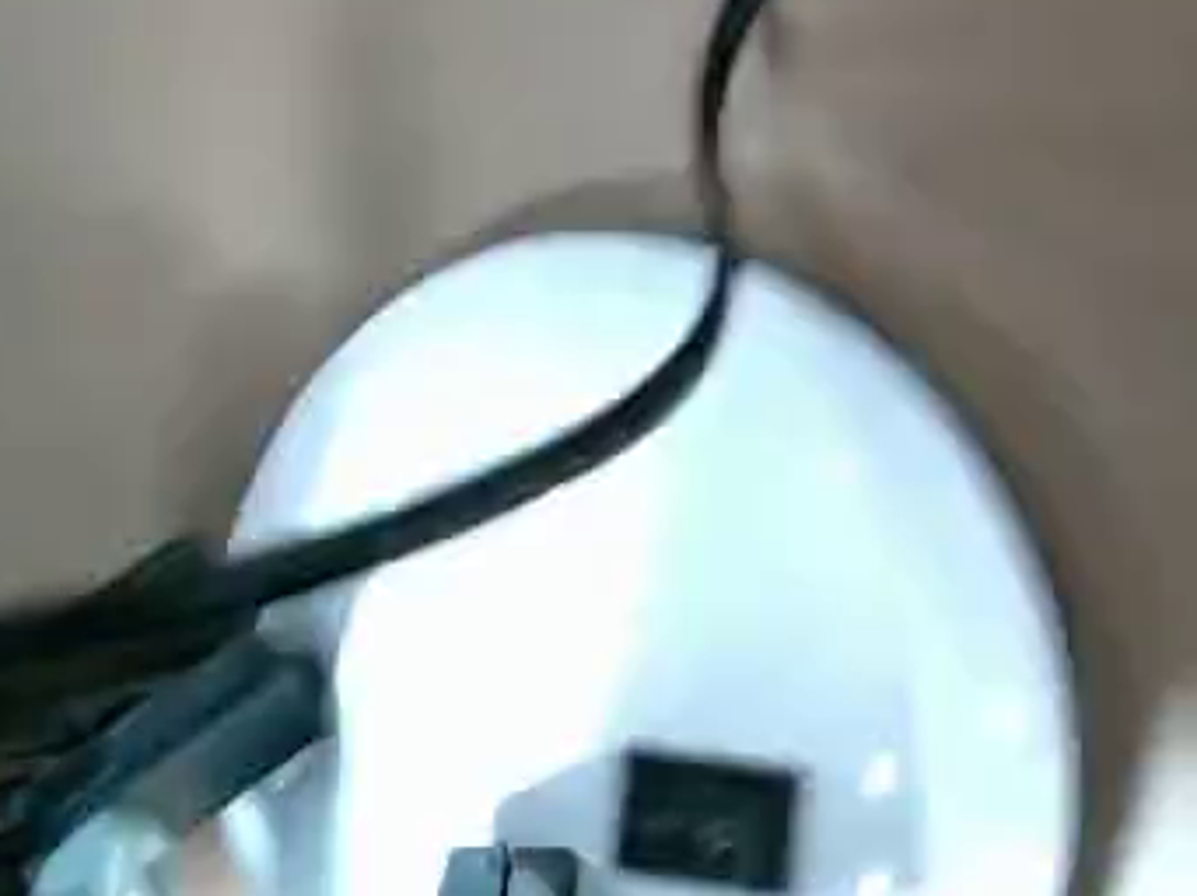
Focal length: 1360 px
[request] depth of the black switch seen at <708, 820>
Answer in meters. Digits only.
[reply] 0.18
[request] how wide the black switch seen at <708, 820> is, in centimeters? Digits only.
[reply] 2
